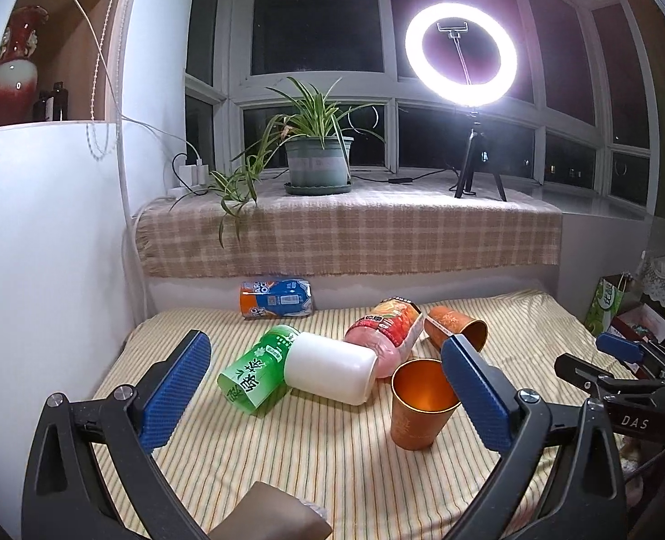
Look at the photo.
Question: Is the white cylinder at 329,368 or the striped mattress at 304,463 the nearer one? Format: JSON
Answer: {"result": "striped mattress"}

Question: Give me the depth of the green bottle at 257,373. Report lengths in meters. Format: JSON
Answer: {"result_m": 0.290}

Question: Could you estimate how far the potted plant at 318,150 is from the camera? Report lengths in meters. Format: JSON
Answer: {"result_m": 0.507}

Question: Which one is closer to the lens, the checked cloth at 350,237 or the surface at 440,328, in this image? Format: JSON
Answer: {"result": "surface at 440,328"}

Question: does the surface at 325,208 exceed 0.26 m in distance from the camera
Format: JSON
Answer: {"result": true}

Question: Determine the distance from the surface at 457,57 to the green bottle at 257,373. Report lengths in meters. Format: JSON
Answer: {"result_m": 0.702}

